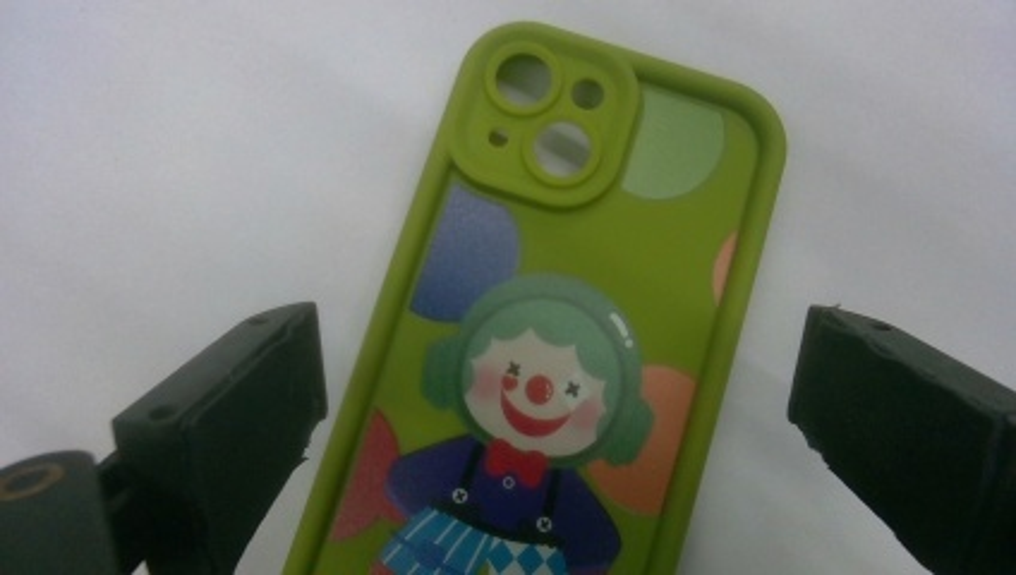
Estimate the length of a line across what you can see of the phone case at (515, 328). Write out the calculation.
Physical span ≈ 7.6 cm
Opposite edges: (384, 287), (722, 393)
Span in pixels = √((722 - 384)² + (393 - 287)²) = 354 px
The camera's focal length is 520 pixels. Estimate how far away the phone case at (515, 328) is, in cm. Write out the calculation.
Distance from the camera = focal length × physical span / span in pixels = 520 × 7.6 / 354 = 11.2 cm
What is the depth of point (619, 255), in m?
0.114
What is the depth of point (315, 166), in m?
0.127
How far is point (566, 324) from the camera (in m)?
0.112
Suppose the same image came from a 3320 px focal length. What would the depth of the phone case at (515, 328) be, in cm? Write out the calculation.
Distance from the camera = focal length × physical span / span in pixels = 3320 × 7.6 / 354 = 71.3 cm
